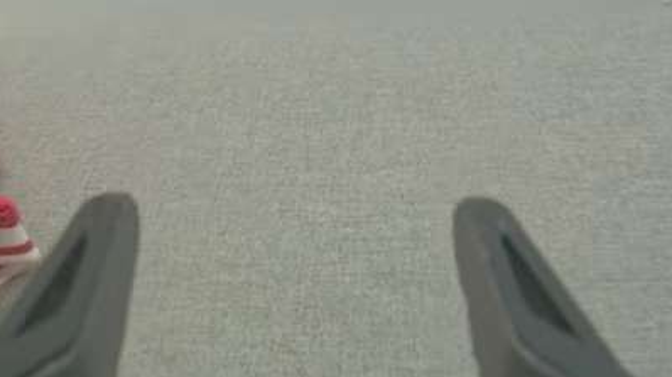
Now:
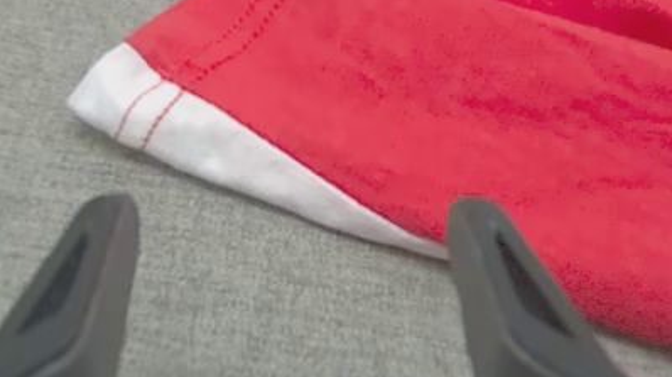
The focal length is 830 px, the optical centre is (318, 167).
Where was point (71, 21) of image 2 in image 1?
[307, 334]
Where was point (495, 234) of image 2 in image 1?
on the gripper
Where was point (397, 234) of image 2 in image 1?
out of view
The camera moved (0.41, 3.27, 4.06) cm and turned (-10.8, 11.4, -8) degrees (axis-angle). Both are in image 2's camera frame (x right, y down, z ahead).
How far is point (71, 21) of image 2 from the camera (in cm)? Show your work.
In image 1: (307, 334)
Lens distortion: small
With the camera's turn undone = (307, 334) rotated by (10.8, -11.4, 8) degrees = (129, 163)
Disparity in y = 163 - 21 = 142 px
Pixels from centre = 163 - 167 = -4 px
Depth = (focal length × move down - pixels from centre × move ahead) / disparity = (830 × 3.27 - (-4) × 4.06) / 142 = (2714.1 - (-16.24)) / 142 = 2730.34 / 142 = 19.2 cm
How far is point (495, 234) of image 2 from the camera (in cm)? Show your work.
In image 1: it moves with the camera, so can't triangulate
Estimated depth ≈ 9.6 cm
